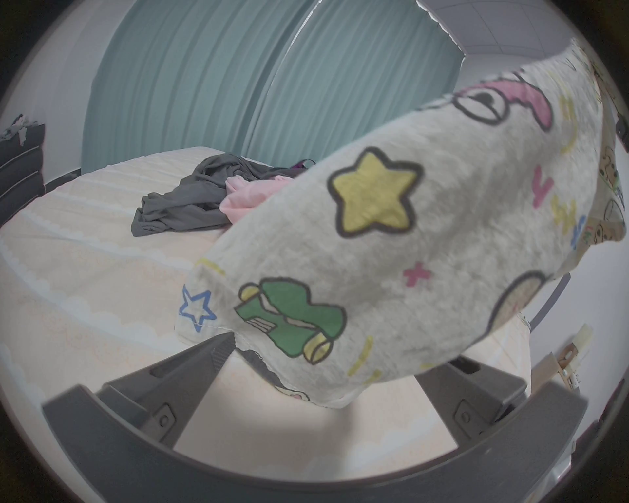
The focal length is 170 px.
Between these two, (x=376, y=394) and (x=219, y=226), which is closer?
(x=376, y=394)

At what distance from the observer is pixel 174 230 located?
0.531 ft

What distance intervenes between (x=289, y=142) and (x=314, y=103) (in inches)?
14.77

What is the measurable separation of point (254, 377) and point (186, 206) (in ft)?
0.60

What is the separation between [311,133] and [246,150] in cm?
53.5

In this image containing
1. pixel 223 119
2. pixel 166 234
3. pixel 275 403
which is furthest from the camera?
pixel 223 119

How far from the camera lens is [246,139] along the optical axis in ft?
3.46

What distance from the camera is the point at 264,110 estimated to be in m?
0.98

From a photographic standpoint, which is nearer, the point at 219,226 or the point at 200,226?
the point at 200,226

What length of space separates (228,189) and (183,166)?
33.1 centimetres

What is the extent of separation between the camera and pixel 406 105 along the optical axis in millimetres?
1193

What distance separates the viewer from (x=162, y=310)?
0.09m

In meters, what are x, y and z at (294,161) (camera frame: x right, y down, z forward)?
(-0.160, -0.741, 1.295)

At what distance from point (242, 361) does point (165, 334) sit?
53 mm

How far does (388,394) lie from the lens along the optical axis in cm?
10.0

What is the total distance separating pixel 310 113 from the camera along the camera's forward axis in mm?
1101

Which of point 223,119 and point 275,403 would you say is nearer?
point 275,403

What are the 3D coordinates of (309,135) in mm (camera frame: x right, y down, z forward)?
(-35, -937, 1201)

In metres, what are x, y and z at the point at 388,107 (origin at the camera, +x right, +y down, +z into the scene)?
(0.681, -1.321, 1.183)

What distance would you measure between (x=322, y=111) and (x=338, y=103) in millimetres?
155

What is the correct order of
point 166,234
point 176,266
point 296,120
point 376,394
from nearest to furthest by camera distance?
point 376,394 < point 176,266 < point 166,234 < point 296,120

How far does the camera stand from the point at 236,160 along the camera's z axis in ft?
0.99

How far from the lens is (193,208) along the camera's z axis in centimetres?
16.5
